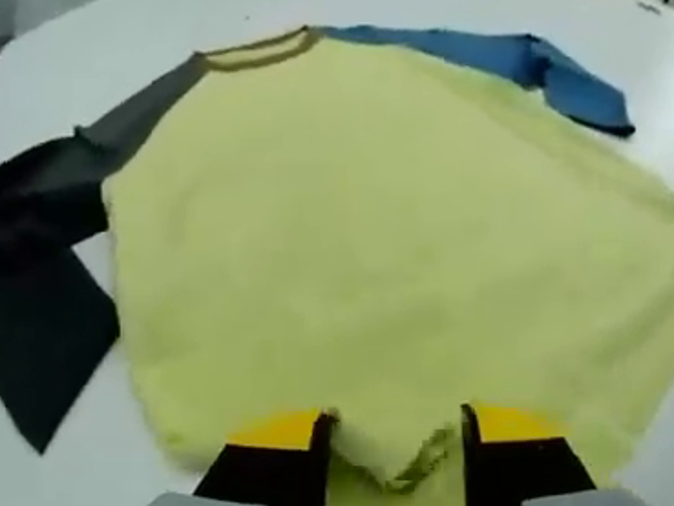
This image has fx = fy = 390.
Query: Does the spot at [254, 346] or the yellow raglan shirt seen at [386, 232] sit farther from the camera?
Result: The yellow raglan shirt seen at [386, 232].
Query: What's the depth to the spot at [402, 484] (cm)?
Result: 12.3 cm.
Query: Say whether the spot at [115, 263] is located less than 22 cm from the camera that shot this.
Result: Yes.
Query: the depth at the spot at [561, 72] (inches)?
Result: 12.2 in.
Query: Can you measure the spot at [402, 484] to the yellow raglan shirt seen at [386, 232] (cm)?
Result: 12.1 cm.
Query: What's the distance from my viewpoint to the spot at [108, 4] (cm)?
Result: 59.2 cm.
